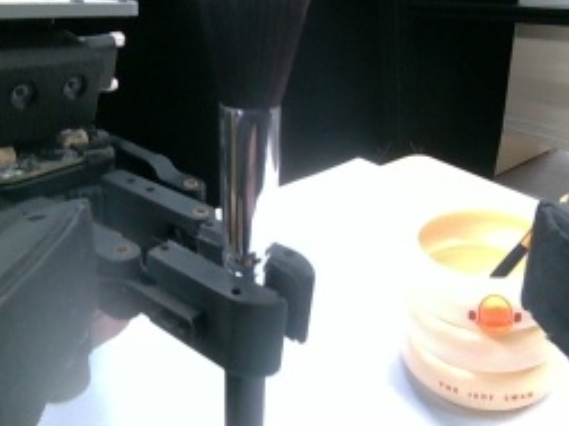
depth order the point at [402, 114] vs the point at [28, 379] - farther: The point at [402, 114].
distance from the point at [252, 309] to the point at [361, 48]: 60.3 in.
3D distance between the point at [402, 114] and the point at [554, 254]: 62.9 in.
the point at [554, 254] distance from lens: 3.4 in.
